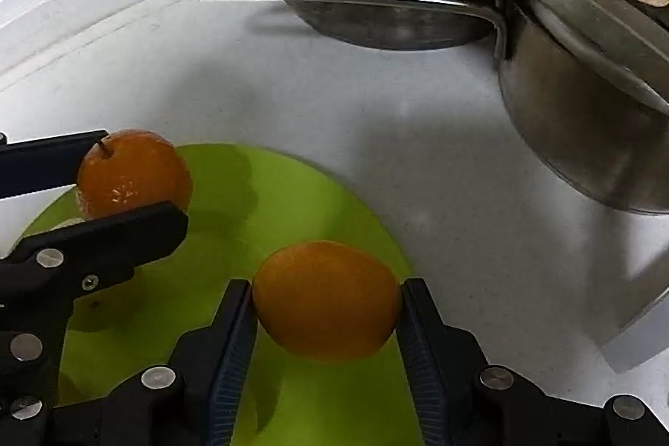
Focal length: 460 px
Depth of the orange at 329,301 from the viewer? 10.0 cm
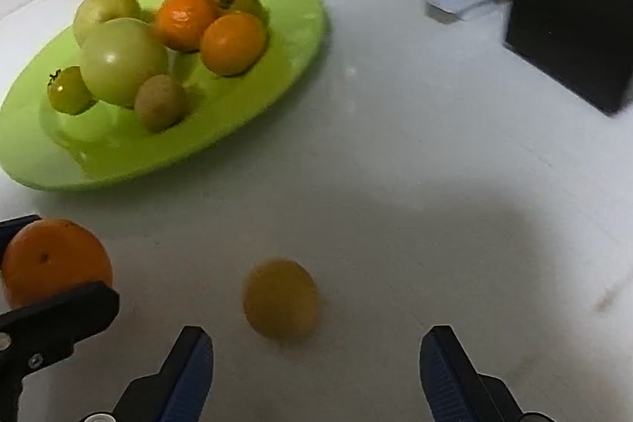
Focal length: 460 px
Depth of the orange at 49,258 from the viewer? 13.1 cm
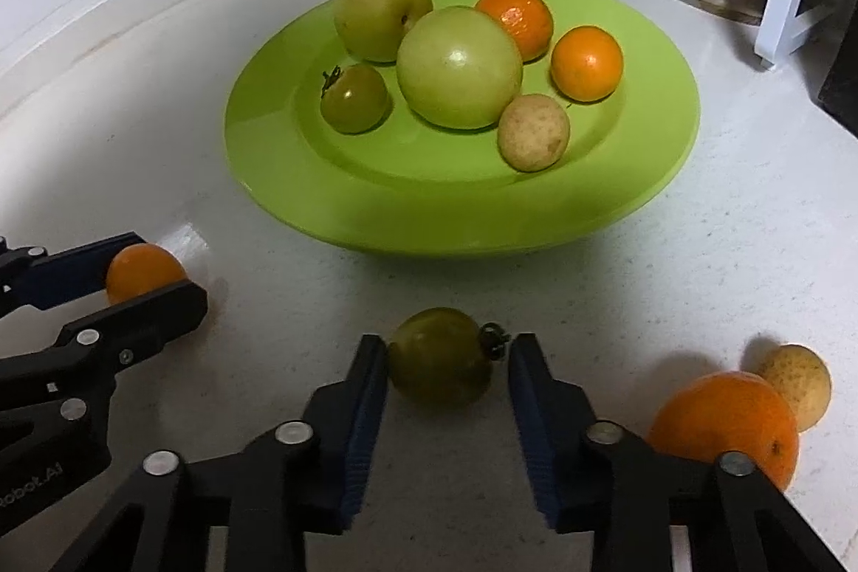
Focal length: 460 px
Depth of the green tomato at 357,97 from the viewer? 17.4 cm
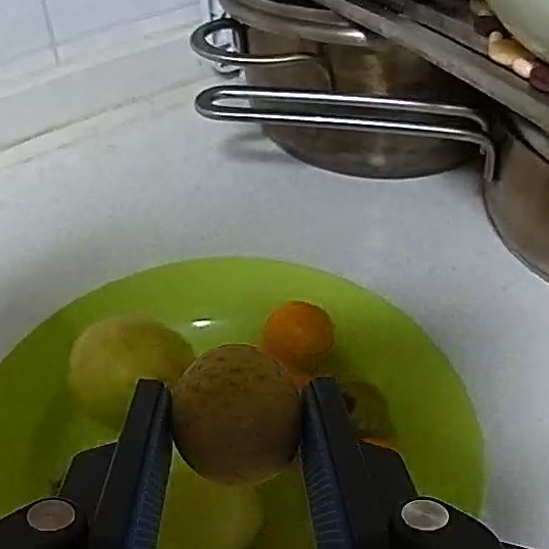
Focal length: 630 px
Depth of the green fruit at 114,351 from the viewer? 24.3 cm
